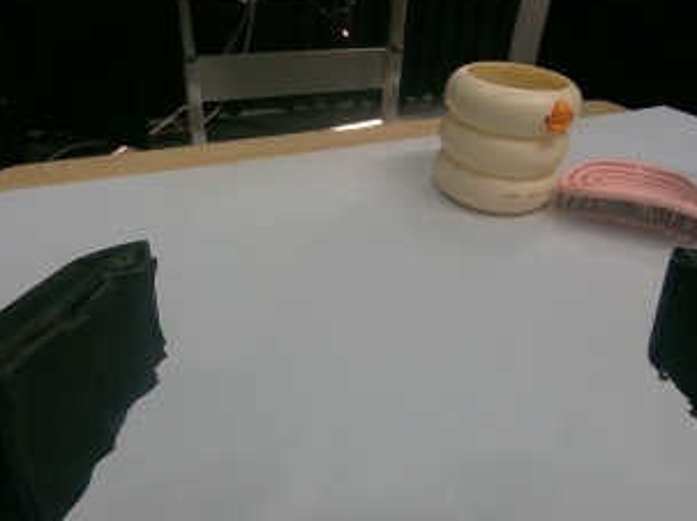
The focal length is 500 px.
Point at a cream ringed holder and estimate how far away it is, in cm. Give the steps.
Pixel: (511, 130)
Opposite edges: (439, 127), (566, 148)
Apparent size = √((566 - 439)² + (148 - 127)²) = 129 px
True size ≈ 9.7 cm
Depth = focal length · true size / apparent size = 500 · 9.7 / 129 = 37.6 cm
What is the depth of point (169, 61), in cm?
175.1
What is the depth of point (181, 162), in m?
0.486
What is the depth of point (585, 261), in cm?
35.4
